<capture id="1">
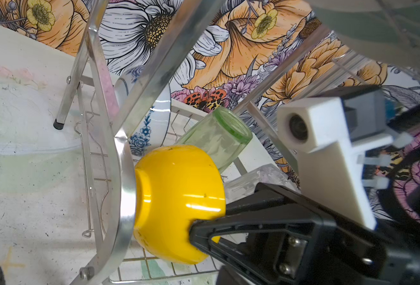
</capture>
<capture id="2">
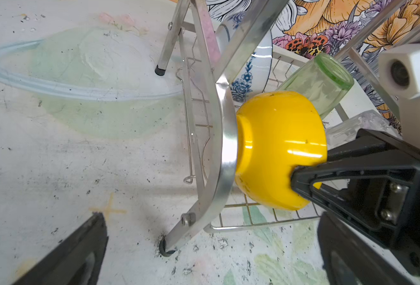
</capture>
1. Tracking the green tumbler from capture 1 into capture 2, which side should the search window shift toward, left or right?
right
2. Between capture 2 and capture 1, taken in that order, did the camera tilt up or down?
up
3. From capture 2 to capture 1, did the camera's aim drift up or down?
up
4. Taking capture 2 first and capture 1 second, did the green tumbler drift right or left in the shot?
left
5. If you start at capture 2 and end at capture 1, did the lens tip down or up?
up
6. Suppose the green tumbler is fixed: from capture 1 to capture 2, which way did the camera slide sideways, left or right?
left
